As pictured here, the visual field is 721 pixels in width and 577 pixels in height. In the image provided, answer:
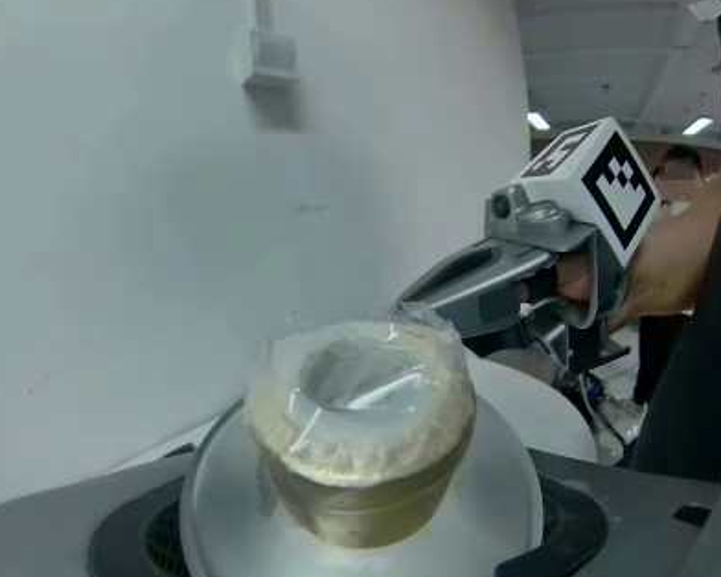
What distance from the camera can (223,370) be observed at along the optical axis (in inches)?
17.39

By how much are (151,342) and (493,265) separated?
44.6cm

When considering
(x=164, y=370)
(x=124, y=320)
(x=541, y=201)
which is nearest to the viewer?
(x=541, y=201)

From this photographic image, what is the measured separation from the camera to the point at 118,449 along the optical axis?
1.018 ft

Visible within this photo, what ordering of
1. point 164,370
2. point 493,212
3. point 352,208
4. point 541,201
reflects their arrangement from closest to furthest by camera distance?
1. point 541,201
2. point 493,212
3. point 164,370
4. point 352,208

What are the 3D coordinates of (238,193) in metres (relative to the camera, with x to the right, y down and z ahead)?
(-0.196, -0.156, 0.418)

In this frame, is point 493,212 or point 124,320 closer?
point 493,212

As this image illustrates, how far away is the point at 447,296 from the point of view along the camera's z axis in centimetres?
15.9

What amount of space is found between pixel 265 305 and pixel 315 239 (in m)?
0.164

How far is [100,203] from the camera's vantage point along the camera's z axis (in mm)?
275

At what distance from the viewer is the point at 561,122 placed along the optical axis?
4075mm

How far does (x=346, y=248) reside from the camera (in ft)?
2.011

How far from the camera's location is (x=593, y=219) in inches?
5.26

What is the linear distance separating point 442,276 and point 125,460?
0.540 metres

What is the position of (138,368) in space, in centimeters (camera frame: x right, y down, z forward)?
(-33.2, 11.6, 33.6)

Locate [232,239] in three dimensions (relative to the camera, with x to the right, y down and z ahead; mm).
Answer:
(-206, -82, 424)

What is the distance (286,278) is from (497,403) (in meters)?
0.440

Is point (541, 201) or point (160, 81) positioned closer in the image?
point (541, 201)

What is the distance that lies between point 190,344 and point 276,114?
418 mm

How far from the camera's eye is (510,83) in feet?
4.355

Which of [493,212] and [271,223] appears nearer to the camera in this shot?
[493,212]

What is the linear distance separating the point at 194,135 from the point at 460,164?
0.895 meters

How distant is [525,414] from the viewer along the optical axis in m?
0.389
